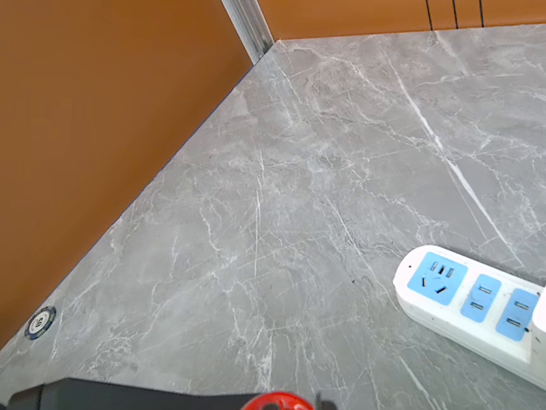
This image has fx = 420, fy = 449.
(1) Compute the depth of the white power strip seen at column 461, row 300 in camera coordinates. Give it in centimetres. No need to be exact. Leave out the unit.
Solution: 29
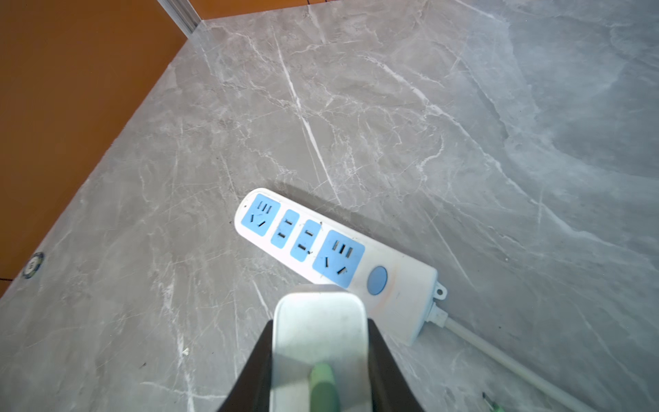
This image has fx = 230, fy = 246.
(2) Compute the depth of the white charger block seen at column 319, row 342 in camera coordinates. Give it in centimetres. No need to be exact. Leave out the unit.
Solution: 7
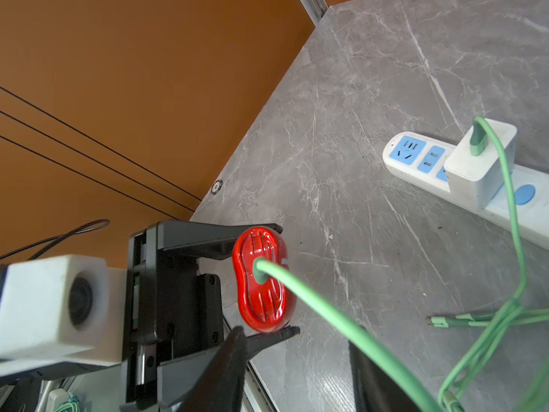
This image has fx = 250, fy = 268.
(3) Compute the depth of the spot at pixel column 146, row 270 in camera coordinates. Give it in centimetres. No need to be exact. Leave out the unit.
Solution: 17
